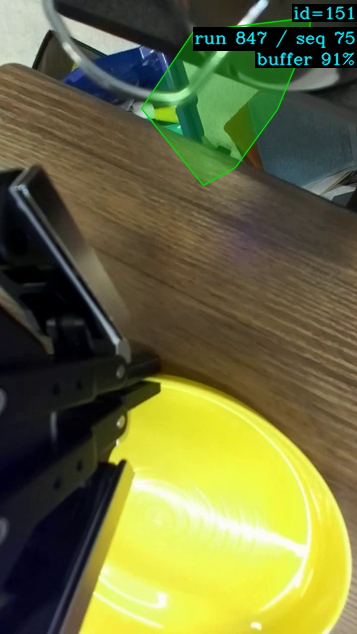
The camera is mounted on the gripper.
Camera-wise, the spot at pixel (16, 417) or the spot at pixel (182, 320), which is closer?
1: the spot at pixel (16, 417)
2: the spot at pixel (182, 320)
1
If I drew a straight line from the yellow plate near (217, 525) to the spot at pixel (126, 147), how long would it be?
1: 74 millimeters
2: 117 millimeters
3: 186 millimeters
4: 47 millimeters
3
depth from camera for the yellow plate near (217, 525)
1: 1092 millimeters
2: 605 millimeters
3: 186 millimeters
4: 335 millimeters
3
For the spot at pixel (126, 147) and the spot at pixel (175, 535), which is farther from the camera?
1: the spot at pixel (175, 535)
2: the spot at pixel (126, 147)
1
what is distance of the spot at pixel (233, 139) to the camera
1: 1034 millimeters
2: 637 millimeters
2
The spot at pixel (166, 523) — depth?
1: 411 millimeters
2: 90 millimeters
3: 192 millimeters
3
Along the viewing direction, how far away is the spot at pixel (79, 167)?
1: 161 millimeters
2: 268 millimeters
1
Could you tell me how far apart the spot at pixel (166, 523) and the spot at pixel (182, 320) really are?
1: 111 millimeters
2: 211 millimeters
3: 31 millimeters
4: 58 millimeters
1
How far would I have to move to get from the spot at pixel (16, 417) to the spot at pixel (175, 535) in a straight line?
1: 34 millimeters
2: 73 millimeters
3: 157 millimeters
3
